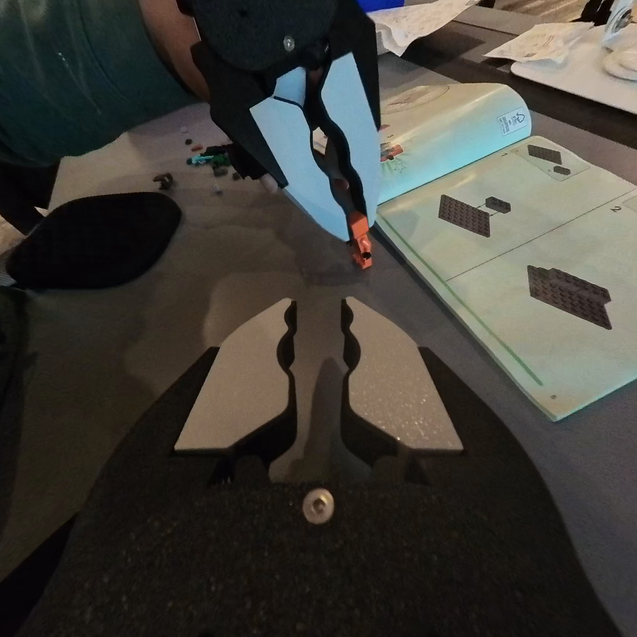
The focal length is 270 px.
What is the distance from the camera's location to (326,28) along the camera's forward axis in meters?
0.136

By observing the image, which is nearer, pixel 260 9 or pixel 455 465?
pixel 455 465

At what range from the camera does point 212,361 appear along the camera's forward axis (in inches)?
3.45

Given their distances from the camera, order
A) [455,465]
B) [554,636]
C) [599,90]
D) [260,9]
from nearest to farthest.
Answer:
[554,636], [455,465], [260,9], [599,90]

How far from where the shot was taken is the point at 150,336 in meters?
0.218

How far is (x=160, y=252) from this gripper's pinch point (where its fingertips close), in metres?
0.210

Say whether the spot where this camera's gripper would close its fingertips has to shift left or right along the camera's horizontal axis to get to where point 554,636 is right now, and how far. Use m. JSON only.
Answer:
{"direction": "right", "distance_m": 0.032}

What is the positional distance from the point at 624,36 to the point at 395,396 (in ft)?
1.731

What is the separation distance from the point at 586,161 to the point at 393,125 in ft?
0.548

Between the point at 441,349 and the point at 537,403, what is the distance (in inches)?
2.12

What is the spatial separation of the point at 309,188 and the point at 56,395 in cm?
24.2

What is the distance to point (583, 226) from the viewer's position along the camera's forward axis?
0.191 metres

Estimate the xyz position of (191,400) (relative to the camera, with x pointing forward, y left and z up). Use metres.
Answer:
(0.075, 0.035, -0.023)

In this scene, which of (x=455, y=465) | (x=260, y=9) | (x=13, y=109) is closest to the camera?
(x=455, y=465)

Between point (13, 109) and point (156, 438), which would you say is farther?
point (13, 109)

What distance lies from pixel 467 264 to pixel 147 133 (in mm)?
537

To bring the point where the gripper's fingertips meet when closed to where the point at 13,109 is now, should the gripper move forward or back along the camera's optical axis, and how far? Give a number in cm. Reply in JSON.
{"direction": "forward", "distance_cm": 6.5}

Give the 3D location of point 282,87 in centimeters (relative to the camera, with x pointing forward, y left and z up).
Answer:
(15.3, 2.1, 13.3)

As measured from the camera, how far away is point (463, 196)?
0.227m

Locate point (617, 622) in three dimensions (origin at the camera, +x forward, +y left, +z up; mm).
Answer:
(101, -113, -115)

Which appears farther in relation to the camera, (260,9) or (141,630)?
(260,9)

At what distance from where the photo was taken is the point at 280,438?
72 millimetres

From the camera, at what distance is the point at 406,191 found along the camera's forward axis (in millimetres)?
244

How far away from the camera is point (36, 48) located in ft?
0.605

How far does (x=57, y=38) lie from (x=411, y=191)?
0.278 m

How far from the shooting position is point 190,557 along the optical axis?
43mm

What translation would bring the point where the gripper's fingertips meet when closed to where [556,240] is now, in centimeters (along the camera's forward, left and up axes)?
(4.6, -16.9, 4.7)
